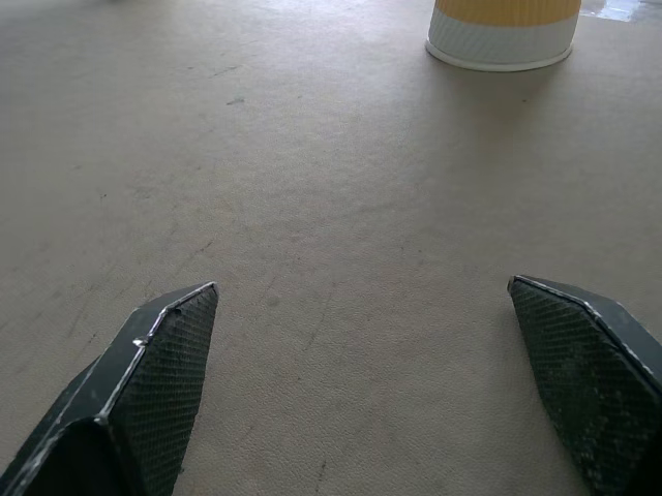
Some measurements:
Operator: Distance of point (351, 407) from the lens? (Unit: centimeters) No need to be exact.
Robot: approx. 9 centimeters
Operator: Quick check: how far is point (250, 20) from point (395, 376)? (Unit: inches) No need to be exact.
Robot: approx. 10 inches
